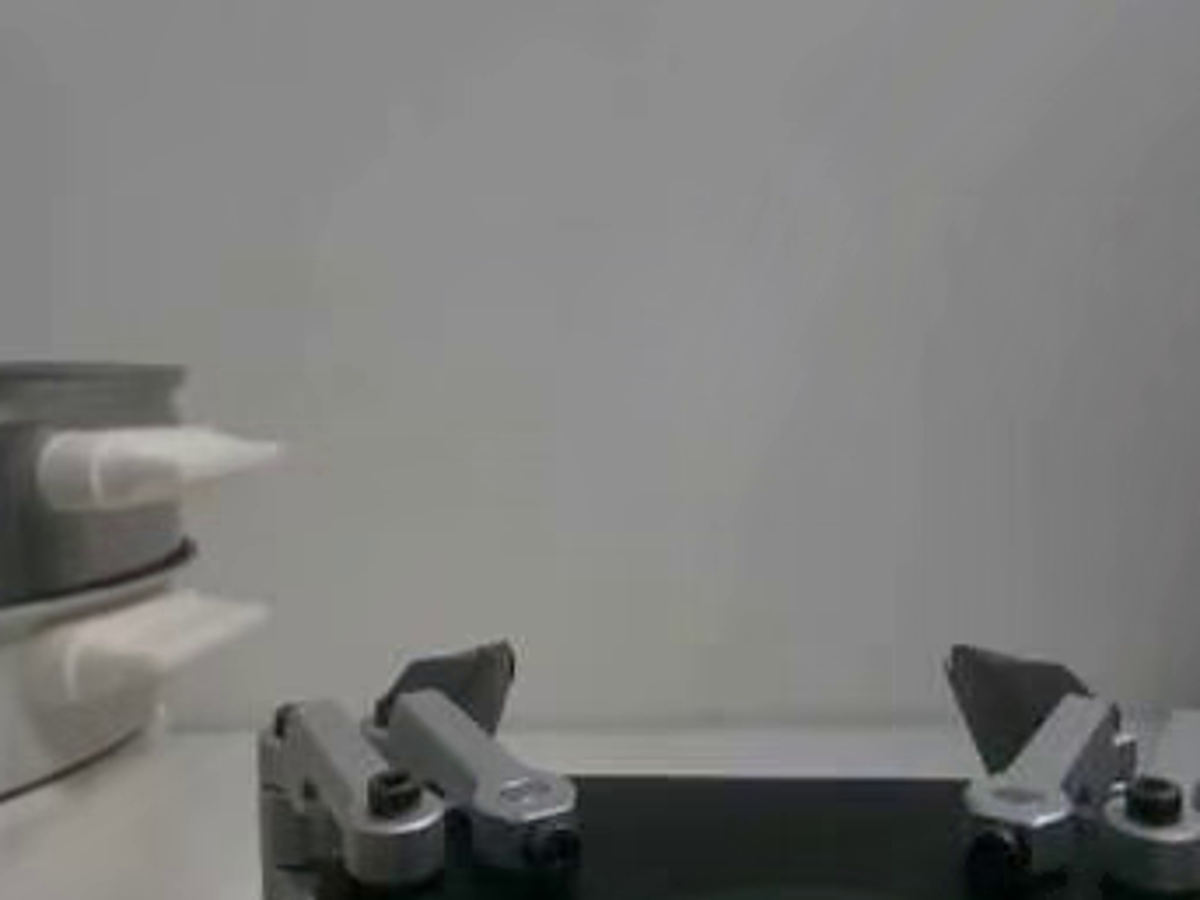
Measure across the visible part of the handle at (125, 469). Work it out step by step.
True span: about 6.4 cm
Opposite edges: (36, 469), (243, 469)
Span in pixels = 243 - 36 = 207 px
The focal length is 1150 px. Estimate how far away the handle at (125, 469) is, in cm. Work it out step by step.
Distance from the camera = focal length * true span / span in pixels = 1150 * 6.4 / 207 = 35.6 cm
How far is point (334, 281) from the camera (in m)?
0.705
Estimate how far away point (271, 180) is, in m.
0.703
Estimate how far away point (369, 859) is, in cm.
13.9
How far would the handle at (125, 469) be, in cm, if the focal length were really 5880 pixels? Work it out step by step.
Distance from the camera = focal length * true span / span in pixels = 5880 * 6.4 / 207 = 181.8 cm
